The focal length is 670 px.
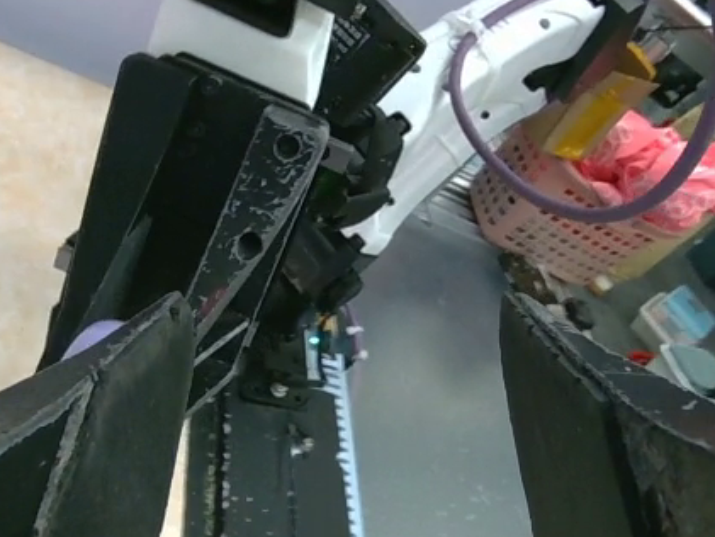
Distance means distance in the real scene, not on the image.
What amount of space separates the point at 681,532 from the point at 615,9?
426mm

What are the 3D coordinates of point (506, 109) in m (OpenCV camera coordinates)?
(0.114, -0.121, 0.501)

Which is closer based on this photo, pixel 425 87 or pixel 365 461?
pixel 425 87

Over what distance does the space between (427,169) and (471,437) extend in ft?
1.097

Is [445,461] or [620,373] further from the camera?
[445,461]

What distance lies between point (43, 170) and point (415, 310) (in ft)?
1.431

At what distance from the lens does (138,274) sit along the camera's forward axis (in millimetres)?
225

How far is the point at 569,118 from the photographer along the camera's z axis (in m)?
0.833

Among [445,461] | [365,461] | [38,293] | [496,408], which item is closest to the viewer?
[38,293]

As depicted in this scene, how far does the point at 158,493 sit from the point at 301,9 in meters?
0.146

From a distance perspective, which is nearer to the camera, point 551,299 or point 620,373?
point 620,373

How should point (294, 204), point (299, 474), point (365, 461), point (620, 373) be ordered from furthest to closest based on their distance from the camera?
1. point (365, 461)
2. point (299, 474)
3. point (294, 204)
4. point (620, 373)

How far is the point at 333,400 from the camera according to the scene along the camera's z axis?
64.1cm

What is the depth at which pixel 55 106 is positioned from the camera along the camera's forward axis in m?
0.660

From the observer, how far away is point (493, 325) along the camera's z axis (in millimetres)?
879

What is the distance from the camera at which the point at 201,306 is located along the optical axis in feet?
0.636

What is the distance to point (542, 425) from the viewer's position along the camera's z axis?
0.117m

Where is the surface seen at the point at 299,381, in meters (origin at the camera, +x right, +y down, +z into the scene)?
(-0.054, 0.103, 0.619)

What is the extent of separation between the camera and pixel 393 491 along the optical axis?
2.034ft

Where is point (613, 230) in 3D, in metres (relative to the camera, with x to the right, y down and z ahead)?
(0.357, -0.054, 0.928)

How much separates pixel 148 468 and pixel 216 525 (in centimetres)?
42.3

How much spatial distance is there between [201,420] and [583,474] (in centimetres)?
49.1

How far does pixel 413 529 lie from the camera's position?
0.606 metres
